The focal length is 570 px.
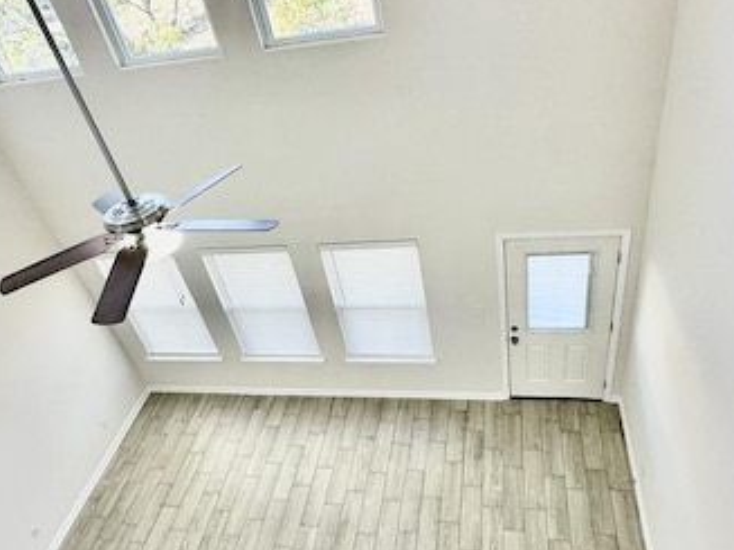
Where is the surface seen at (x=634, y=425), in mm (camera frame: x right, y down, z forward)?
(1961, 1096, 4118)

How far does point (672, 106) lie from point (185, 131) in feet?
9.92

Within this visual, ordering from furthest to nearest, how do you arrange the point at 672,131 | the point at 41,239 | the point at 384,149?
the point at 41,239
the point at 384,149
the point at 672,131

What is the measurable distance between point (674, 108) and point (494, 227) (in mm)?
1326

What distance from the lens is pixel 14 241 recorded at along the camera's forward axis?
4.31 meters

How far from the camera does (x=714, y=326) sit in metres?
2.40

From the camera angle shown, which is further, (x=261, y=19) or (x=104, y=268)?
(x=104, y=268)

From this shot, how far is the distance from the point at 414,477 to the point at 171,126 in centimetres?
317

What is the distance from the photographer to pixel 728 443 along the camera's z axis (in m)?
2.24

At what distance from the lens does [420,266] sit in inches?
169

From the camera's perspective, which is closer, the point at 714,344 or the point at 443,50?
the point at 714,344

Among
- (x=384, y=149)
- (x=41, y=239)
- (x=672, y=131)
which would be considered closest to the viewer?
(x=672, y=131)

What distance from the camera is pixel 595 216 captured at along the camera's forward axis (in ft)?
12.4

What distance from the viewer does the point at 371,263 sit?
4.47 m

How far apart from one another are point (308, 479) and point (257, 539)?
597 millimetres

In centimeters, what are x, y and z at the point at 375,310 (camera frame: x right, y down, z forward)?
(8, 30, 474)

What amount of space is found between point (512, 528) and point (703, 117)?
2.92 meters

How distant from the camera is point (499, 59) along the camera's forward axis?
128 inches

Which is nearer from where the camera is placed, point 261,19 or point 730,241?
point 730,241

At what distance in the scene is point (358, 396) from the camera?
5.23 metres

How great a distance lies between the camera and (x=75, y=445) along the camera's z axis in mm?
4742

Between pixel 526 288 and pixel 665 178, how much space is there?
4.32ft

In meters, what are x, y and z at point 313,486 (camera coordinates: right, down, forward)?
(-0.42, 1.69, 4.55)
